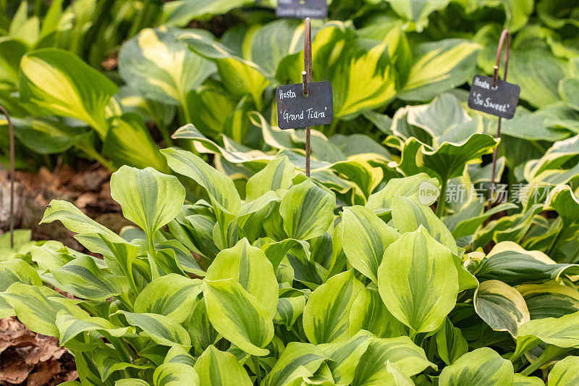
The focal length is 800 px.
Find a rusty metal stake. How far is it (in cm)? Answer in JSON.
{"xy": [495, 77], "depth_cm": 115.2}
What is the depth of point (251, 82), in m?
1.37
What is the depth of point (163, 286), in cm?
86.3
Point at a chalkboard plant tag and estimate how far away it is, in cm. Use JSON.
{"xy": [305, 105], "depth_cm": 101.8}
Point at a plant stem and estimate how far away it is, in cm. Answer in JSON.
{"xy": [441, 198], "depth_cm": 112.2}
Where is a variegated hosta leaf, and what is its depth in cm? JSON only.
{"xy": [418, 281], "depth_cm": 84.5}
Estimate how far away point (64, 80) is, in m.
1.30
